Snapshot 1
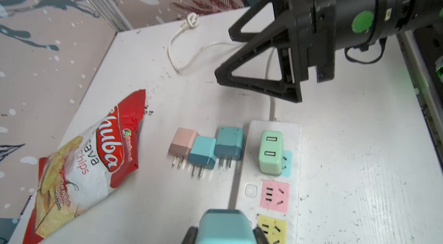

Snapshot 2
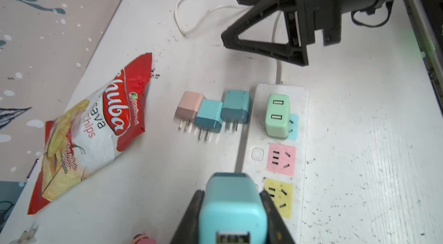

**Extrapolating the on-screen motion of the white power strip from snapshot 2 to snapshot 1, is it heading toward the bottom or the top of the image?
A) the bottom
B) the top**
A)

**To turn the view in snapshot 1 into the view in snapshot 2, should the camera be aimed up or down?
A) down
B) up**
A)

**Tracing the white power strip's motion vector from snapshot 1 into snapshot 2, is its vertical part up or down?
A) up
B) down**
A)

